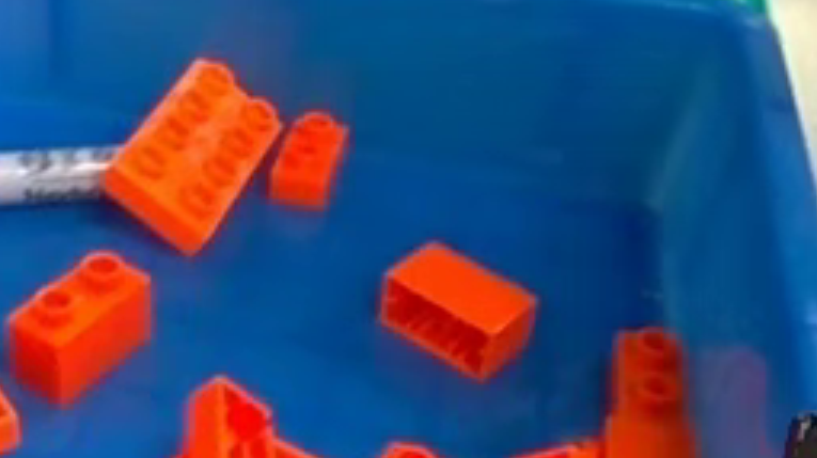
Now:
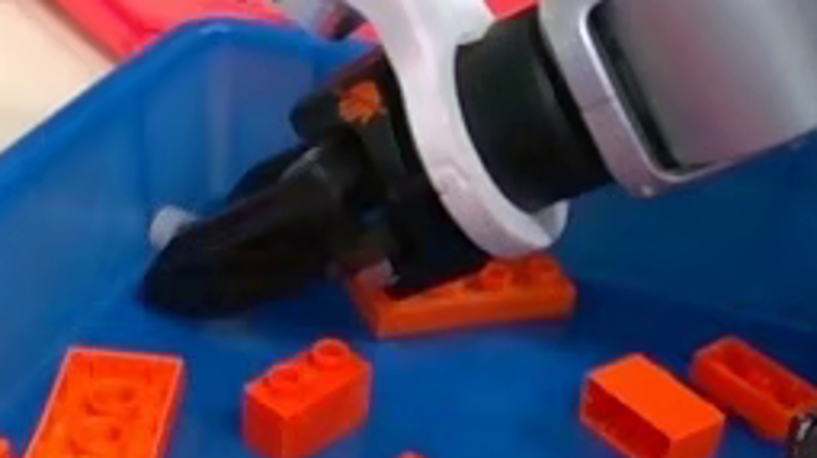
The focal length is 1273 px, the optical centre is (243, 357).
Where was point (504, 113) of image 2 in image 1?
moved
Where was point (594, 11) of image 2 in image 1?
moved
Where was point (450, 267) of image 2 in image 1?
moved
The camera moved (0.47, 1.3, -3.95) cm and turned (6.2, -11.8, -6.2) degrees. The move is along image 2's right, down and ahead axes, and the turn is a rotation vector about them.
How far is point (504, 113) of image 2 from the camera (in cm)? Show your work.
In image 1: it moved, so can't triangulate
Depth by eye ~ 29.1 cm
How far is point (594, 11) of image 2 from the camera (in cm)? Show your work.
In image 1: it moved, so can't triangulate
Depth by eye ~ 27.3 cm
